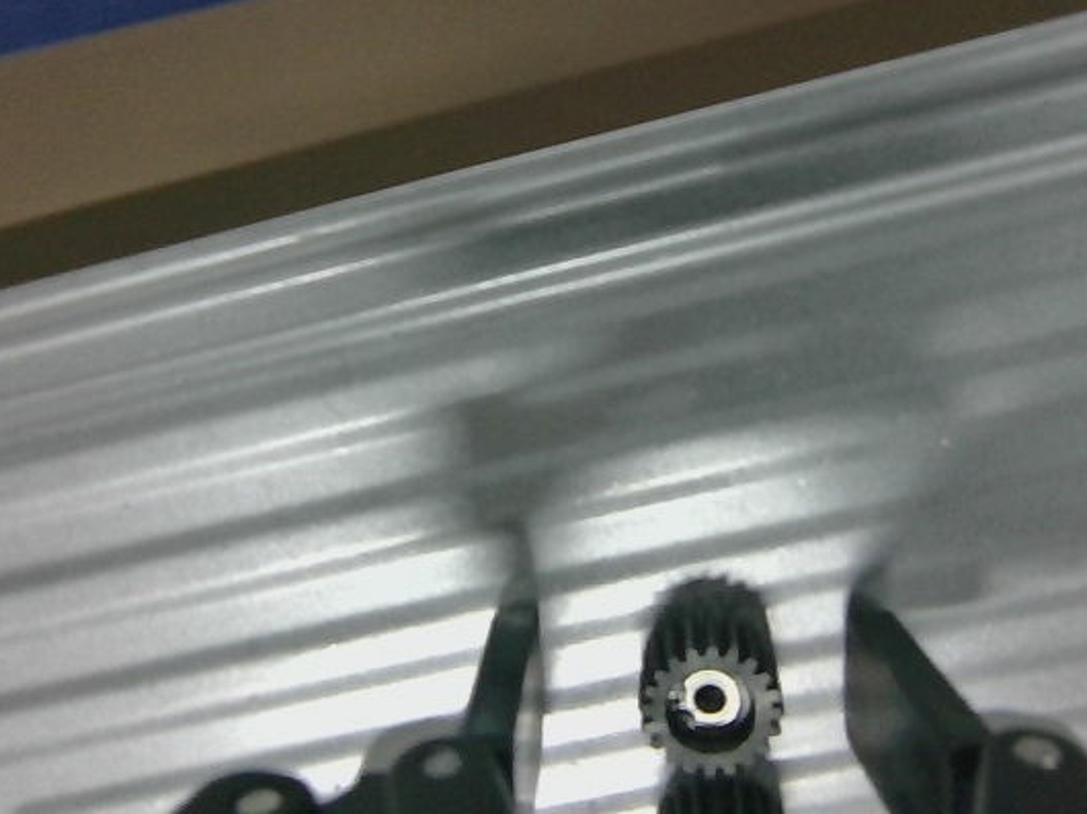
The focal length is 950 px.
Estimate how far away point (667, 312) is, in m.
0.144
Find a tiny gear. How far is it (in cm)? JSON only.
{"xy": [710, 696], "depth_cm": 14.9}
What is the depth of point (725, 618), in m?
0.152
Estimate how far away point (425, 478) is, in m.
0.151
